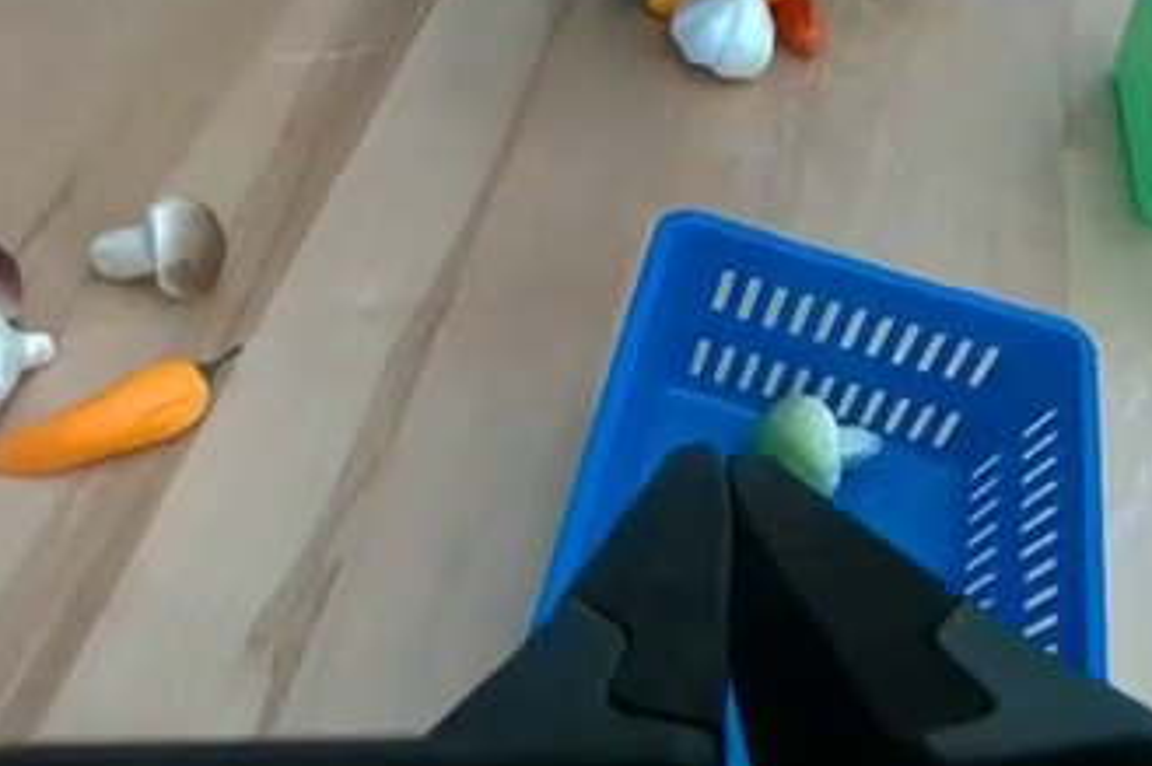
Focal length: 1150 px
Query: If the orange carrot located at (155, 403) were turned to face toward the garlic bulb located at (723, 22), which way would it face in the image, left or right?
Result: right
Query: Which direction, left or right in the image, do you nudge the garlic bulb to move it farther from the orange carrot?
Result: right
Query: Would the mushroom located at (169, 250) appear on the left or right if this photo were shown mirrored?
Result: right
